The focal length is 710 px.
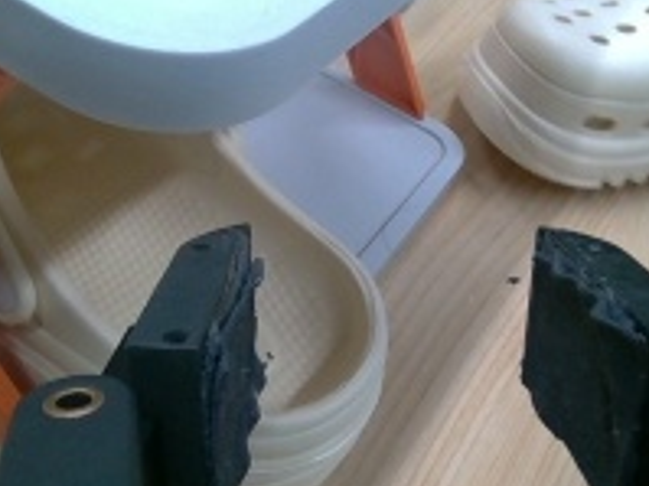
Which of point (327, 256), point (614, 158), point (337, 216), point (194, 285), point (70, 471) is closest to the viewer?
point (70, 471)

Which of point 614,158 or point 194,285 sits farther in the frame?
point 614,158

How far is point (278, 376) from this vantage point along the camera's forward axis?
0.209 metres

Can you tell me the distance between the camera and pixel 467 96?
1.157 ft

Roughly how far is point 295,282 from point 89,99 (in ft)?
0.451

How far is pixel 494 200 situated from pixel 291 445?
202 millimetres

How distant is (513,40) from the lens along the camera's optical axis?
329 millimetres

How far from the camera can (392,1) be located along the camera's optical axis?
4.69 inches

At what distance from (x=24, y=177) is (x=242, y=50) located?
16.2 centimetres

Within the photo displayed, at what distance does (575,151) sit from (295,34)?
265 millimetres

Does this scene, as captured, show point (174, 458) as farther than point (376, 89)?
No

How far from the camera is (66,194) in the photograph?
0.228 metres

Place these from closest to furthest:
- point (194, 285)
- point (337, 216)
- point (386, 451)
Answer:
point (194, 285), point (386, 451), point (337, 216)

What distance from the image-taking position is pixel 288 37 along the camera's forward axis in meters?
0.093

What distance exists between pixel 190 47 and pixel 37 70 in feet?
0.067

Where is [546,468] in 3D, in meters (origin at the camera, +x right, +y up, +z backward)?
(0.081, -0.082, -0.254)

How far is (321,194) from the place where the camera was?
31.1 cm

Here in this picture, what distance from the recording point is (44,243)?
7.29 inches

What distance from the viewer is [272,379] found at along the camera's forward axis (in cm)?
20.9

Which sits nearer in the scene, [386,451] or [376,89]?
[386,451]

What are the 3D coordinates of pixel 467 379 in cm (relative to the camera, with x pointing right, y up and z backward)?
(5.6, -5.3, -27.2)

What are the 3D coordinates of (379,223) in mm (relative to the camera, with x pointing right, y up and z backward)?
(24, 8, -307)

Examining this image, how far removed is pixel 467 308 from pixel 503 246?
0.044m
